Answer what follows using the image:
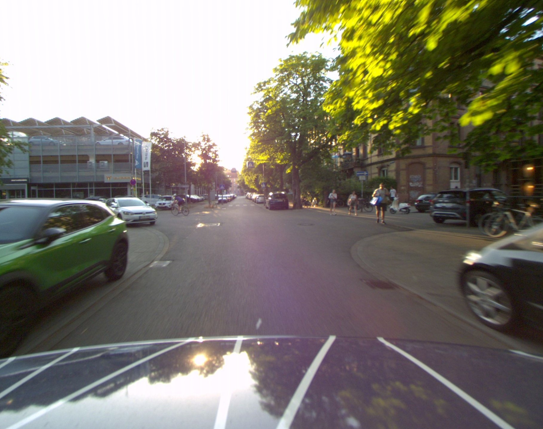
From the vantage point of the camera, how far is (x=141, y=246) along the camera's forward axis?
340 inches

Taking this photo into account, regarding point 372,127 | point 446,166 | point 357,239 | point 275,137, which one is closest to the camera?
point 372,127

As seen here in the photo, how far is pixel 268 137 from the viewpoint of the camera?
21.9 metres

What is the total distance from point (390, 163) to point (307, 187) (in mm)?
8768

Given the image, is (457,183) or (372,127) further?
(457,183)

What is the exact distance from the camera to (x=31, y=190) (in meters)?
29.0

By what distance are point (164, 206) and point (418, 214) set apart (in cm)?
2149

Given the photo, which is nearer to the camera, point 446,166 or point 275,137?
point 275,137

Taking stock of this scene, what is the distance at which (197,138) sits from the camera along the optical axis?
1239 inches

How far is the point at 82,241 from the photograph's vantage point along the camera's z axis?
381 centimetres

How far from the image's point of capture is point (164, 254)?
7.70m

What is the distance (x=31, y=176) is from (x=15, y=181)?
5.65ft

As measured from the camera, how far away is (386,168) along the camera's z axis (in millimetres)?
29573

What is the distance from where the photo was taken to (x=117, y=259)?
4839 mm

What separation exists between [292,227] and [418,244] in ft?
16.9

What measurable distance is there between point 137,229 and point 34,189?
27867mm

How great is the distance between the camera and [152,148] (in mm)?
30408

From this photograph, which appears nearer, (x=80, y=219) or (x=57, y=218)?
(x=57, y=218)

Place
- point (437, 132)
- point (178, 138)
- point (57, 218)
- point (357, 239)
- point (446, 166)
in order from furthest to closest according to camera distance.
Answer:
point (178, 138) > point (446, 166) > point (437, 132) > point (357, 239) > point (57, 218)

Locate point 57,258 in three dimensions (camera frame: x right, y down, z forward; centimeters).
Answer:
(-274, 57, 322)

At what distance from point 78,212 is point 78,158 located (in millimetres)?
40037

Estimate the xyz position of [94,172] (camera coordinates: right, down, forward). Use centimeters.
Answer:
(-2092, -500, 2980)

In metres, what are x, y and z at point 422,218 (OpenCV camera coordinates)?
(8.14, 0.18, 16.02)
